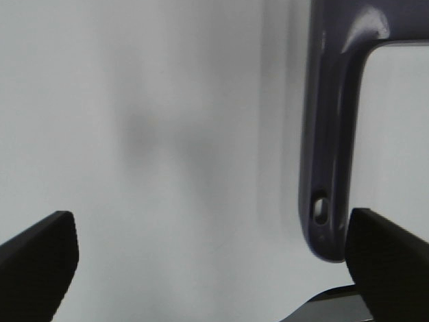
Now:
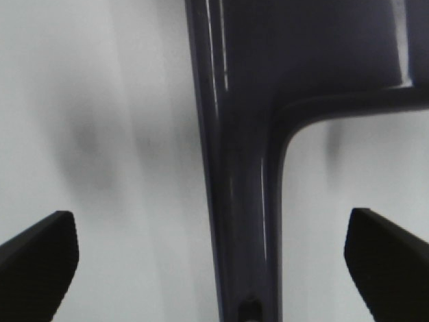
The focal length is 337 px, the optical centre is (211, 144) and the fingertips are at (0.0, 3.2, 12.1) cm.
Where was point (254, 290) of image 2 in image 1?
[322, 181]
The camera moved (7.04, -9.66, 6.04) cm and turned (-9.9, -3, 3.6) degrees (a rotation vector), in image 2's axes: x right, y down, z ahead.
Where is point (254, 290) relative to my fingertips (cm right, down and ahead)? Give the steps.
Same point in image 1: (322, 181)
Lens distortion: small
Corrected for the turn = (322, 181) rotated by (9.9, 3, -3.6) degrees = (342, 115)
Shift in y = 115 − 290 = -175 px
Pixels from centre = 115 − 144 = -29 px
Depth = (focal length × move down − pixels from centre × move ahead) ÷ shift = (337 × (-9.66) − (-29) × 6.04) ÷ (-175) = (-3255.42 − (-175.16)) ÷ (-175) = -3080.26 ÷ (-175) = 17.6 cm
Right of the camera = (x − centre x) × depth ÷ focal length = (254 − 211) × 17.6 ÷ 337 = 2.2 cm
Down from the camera = (y − centre y) × depth ÷ focal length = (290 − 144) × 17.6 ÷ 337 = 7.6 cm
From the fingertips = (right, down, depth) − fingertips = (2.2, 7.6, 17.6) − (0.0, 3.2, 12.1) = (2.2, 4.4, 5.5) cm
Between the fingers? no
